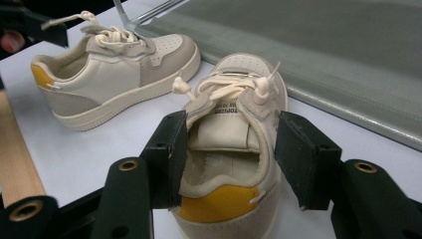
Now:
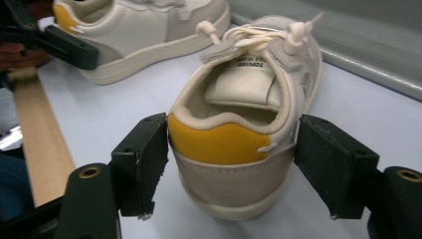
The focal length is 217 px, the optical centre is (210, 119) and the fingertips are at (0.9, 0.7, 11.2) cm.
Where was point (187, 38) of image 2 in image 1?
[160, 81]
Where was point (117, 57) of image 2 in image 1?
[95, 105]
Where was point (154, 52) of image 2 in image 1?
[130, 96]
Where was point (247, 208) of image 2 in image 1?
out of view
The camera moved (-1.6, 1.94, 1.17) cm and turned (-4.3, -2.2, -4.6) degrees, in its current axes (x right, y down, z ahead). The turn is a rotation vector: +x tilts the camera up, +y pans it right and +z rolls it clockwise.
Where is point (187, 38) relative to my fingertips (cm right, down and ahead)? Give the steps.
Same point in image 1: (160, 81)
Lens distortion: small
Without the rotation = (160, 81) rotated by (4.3, 2.2, 4.6) degrees = (172, 61)
Shift in y = 61 - 38 = 23 px
Pixels from centre = 61 - 119 = -58 px
Depth = (focal length * move down - pixels from centre * move ahead) / shift = (217 * 1.94 - (-58) * 1.17) / 23 = (420.98 - (-67.86)) / 23 = 488.84 / 23 = 21.3 cm
Right of the camera = (x - centre x) * depth / focal length = (187 - 210) * 21.3 / 217 = -2.3 cm
Down from the camera = (y - centre y) * depth / focal length = (38 - 119) * 21.3 / 217 = -8.0 cm
From the fingertips = (right, down, depth) - fingertips = (-2.3, -8.0, 21.3) - (0.9, 0.7, 11.2) = (-3.2, -8.7, 10.1) cm
Would the fingertips close on that exact spot? no
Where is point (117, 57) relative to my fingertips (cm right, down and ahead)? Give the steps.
Same point in image 1: (95, 105)
Lens distortion: small
Without the rotation = (95, 105) rotated by (4.3, 2.2, 4.6) degrees = (107, 80)
Shift in y = 80 - 57 = 23 px
Pixels from centre = 80 - 119 = -39 px
Depth = (focal length * move down - pixels from centre * move ahead) / shift = (217 * 1.94 - (-39) * 1.17) / 23 = (420.98 - (-45.63)) / 23 = 466.61 / 23 = 20.3 cm
Right of the camera = (x - centre x) * depth / focal length = (117 - 210) * 20.3 / 217 = -8.7 cm
Down from the camera = (y - centre y) * depth / focal length = (57 - 119) * 20.3 / 217 = -5.8 cm
From the fingertips = (right, down, depth) - fingertips = (-8.7, -5.8, 20.3) - (0.9, 0.7, 11.2) = (-9.6, -6.5, 9.1) cm
Would the fingertips close on that exact spot? no
